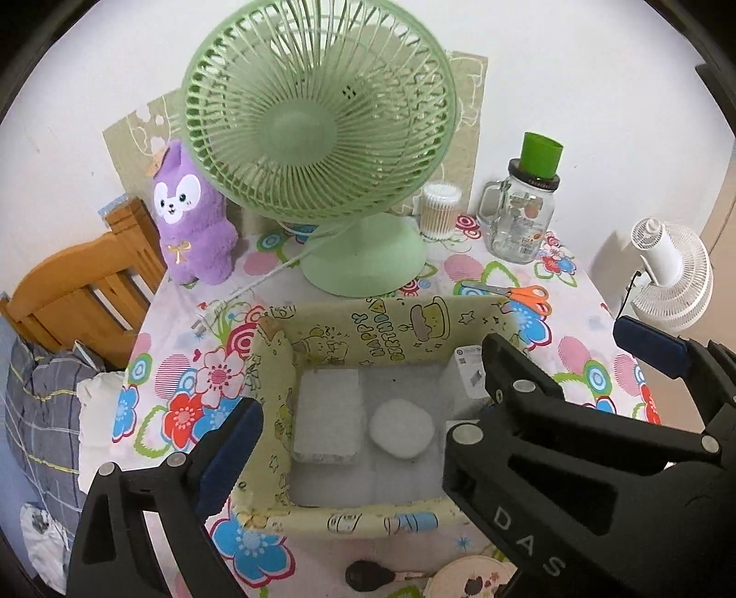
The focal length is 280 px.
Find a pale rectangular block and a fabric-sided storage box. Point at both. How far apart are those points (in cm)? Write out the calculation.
Pale rectangular block: at (328, 414), depth ≈ 21.9 cm
Fabric-sided storage box: at (322, 331), depth ≈ 22.5 cm
Gap in the image plane ≈ 6.7 cm
Depth gap = 22.5 - 21.9 = 0.6 cm
Straight-line distance = √(gap in the image plane² + depth gap²) = √(6.7² + 0.6²) = 6.7 cm
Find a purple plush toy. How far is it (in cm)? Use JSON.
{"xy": [193, 216], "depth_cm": 30.1}
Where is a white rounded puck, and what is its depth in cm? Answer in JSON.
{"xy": [401, 428], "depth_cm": 22.7}
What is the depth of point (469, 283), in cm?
35.3
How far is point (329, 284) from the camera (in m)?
0.352
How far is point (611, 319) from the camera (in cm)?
30.8
